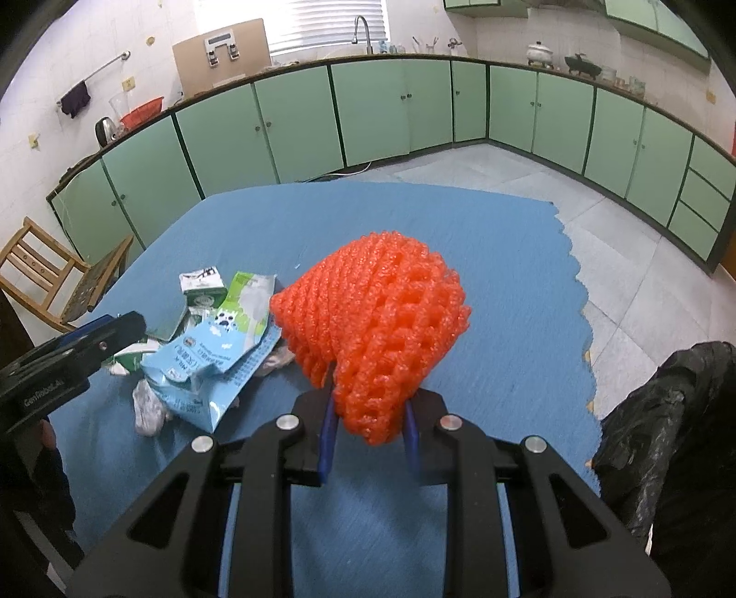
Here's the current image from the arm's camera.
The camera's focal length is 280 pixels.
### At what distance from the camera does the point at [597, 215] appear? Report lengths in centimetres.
115.1cm

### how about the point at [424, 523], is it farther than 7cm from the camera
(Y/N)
Y

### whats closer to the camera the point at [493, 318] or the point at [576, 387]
the point at [576, 387]

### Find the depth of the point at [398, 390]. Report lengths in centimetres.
9.0cm

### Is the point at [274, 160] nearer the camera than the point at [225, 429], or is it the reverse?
the point at [225, 429]

